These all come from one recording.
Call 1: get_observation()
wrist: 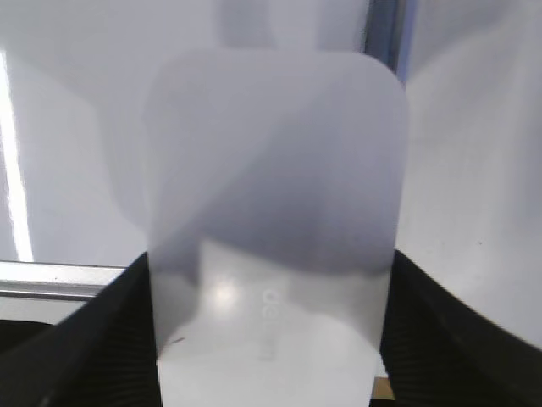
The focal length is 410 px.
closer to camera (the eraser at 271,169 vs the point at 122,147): The eraser at 271,169
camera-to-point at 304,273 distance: 4 in
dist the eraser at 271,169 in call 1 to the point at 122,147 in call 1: 5 in
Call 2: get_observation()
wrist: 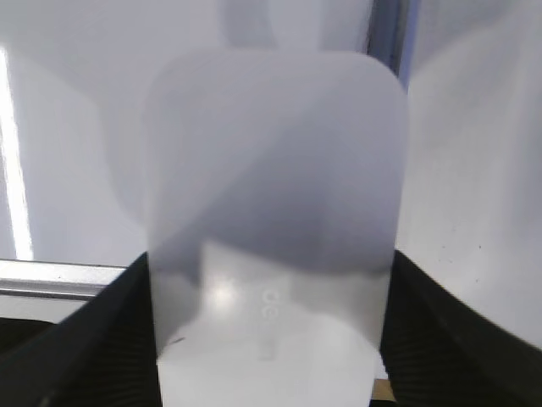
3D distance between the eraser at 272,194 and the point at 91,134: 5 in
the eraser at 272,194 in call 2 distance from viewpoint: 4 in
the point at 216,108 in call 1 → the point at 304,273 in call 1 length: 2 in
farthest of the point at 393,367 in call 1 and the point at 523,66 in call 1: The point at 523,66 in call 1
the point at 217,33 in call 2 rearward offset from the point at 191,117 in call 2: 3 in
